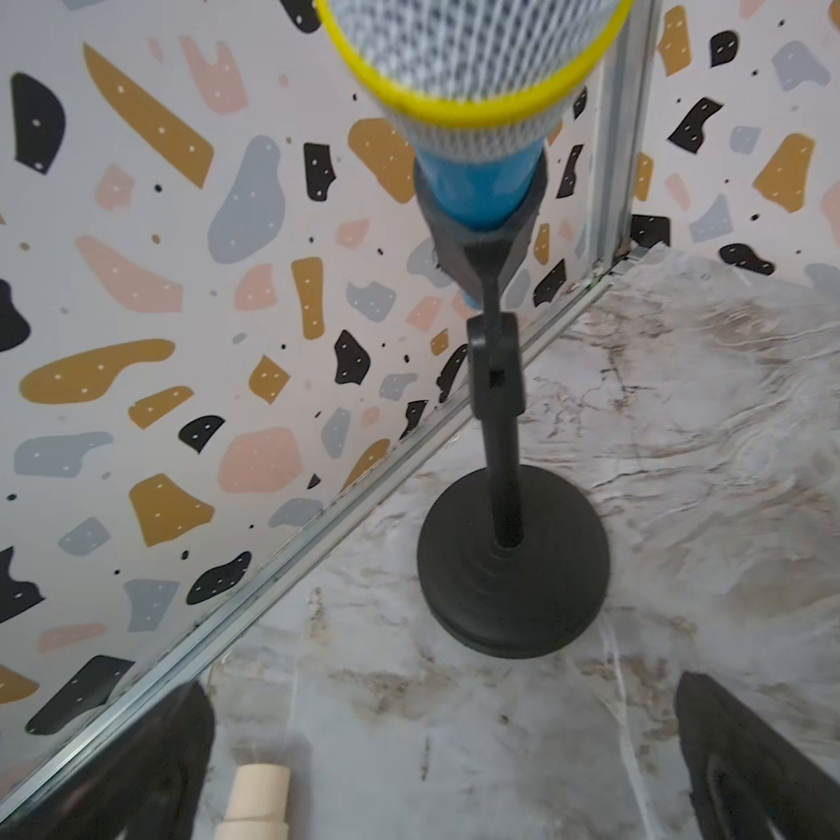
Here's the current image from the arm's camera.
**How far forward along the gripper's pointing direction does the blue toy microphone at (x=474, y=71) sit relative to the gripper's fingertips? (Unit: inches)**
0.9 inches

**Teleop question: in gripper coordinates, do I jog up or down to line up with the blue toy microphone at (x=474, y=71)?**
up

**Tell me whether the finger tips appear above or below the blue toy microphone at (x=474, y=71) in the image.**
below

